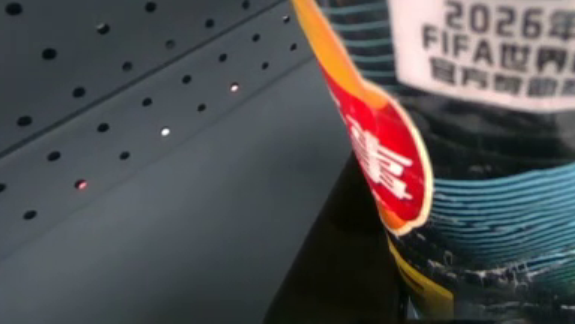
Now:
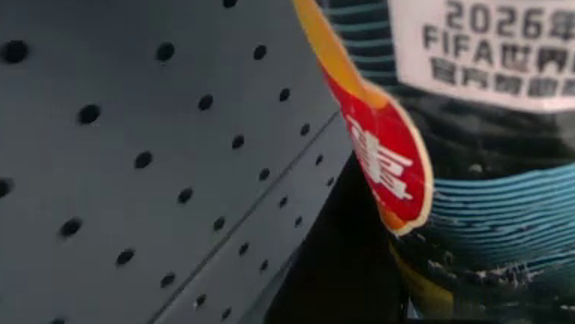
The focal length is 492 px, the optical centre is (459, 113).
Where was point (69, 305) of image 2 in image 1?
[115, 18]
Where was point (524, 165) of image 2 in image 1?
on the gripper
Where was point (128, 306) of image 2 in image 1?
[144, 46]
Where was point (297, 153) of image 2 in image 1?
[270, 3]
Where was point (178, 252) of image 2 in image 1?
[181, 27]
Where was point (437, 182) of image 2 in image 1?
on the gripper
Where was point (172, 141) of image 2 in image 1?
out of view
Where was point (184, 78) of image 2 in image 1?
out of view
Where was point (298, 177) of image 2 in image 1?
[268, 23]
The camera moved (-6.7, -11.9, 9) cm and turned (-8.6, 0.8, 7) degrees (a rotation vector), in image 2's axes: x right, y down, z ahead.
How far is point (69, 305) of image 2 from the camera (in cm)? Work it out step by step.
In image 1: (115, 18)
Lens distortion: small
Without the rotation = (115, 18) rotated by (8.6, -0.8, -7) degrees = (78, -17)
Disparity in y = -17 − 305 = -322 px
Pixels from centre = -17 − 113 = -130 px
Depth = (focal length × move down − pixels from centre × move ahead) / disparity = (492 × (-11.9) − (-130) × 9) / (-322) = (-5854.8 − (-1170)) / (-322) = -4684.8 / (-322) = 14.5 cm
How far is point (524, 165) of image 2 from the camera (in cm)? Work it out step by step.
In image 1: it moves with the camera, so can't triangulate
Depth by eye ≈ 5.2 cm
